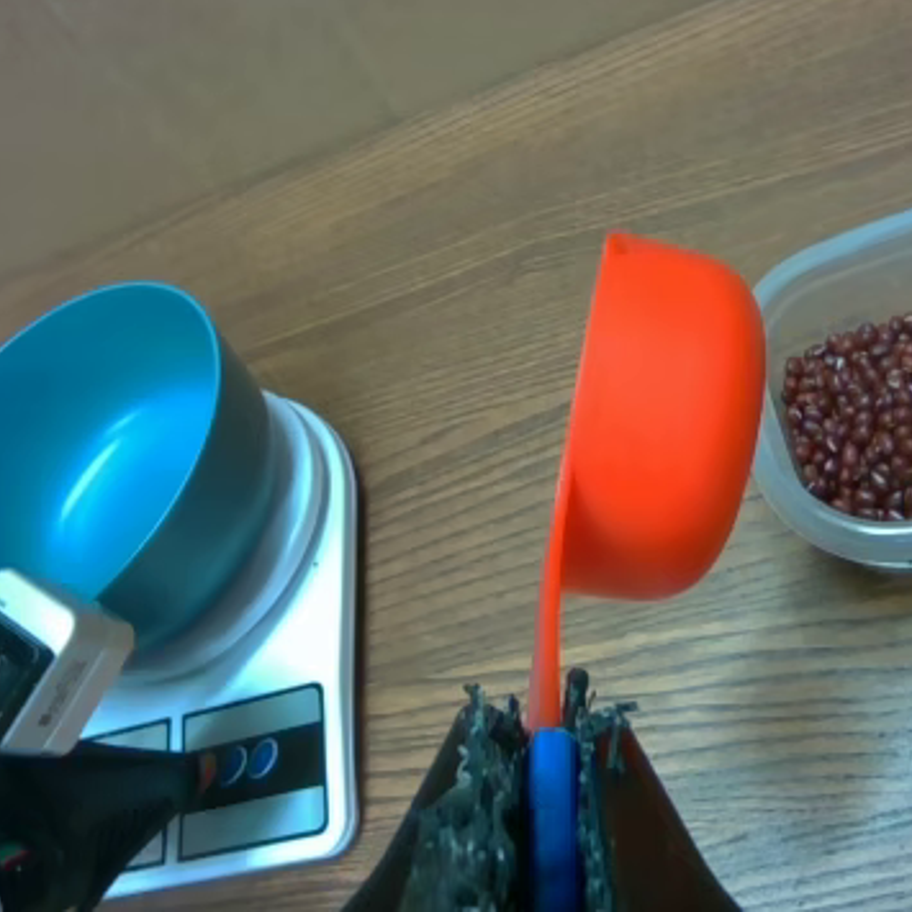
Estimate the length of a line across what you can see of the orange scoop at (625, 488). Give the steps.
Real size ≈ 2.7 cm
Opposite edges: (562, 478), (736, 508)
Apparent size = √((736 − 562)² + (508 − 478)²) = 177 px
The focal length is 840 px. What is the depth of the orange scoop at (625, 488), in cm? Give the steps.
Distance = focal length × real size / apparent size = 840 × 2.7 / 177 = 12.8 cm
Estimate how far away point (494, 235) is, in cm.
45.6
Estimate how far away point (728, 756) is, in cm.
28.4
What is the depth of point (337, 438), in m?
0.396
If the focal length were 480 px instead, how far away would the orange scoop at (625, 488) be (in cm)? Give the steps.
Distance = focal length × real size / apparent size = 480 × 2.7 / 177 = 7.3 cm
